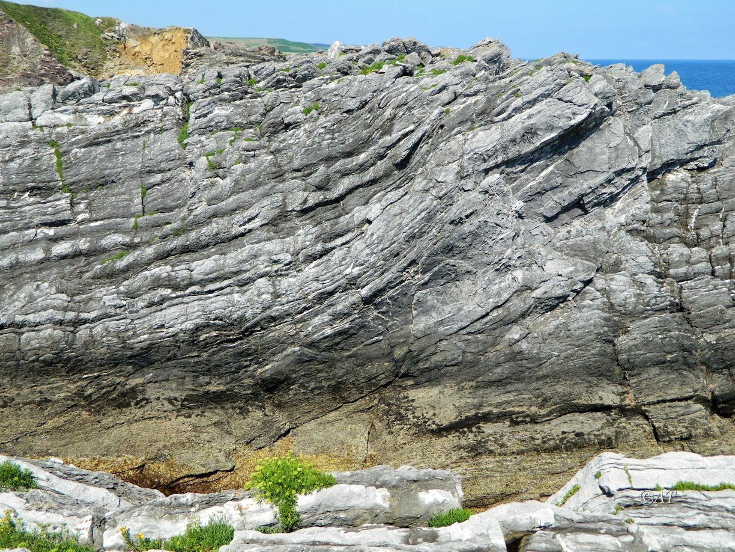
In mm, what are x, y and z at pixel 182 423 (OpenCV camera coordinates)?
(-7322, 5803, 19738)

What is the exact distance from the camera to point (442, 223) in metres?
19.4

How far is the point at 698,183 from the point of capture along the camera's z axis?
20211mm

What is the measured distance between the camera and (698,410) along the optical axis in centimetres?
1843

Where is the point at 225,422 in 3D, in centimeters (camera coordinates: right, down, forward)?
(-565, 582, 1986)

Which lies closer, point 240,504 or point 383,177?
point 240,504

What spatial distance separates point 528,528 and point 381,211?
12.1 metres

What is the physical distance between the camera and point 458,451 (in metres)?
19.1

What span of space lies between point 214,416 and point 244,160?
35.2 feet

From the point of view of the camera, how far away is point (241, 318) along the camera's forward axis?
1953 cm

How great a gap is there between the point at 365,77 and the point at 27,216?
15.6 metres

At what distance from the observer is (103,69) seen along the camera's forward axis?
29837 mm

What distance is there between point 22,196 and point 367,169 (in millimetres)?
14589

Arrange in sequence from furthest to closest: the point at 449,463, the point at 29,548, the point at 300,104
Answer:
1. the point at 300,104
2. the point at 449,463
3. the point at 29,548

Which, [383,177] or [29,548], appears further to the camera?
[383,177]

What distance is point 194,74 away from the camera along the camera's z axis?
25833 millimetres

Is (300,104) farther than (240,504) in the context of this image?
Yes

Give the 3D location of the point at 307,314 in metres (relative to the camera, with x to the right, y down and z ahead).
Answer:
(-2.37, 1.50, 19.60)

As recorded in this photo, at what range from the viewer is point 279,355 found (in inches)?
777

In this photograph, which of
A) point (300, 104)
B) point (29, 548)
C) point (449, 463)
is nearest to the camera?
point (29, 548)

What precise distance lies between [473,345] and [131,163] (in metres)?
16.5

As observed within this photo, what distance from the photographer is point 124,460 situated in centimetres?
1919

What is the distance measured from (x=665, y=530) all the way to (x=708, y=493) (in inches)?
77.4
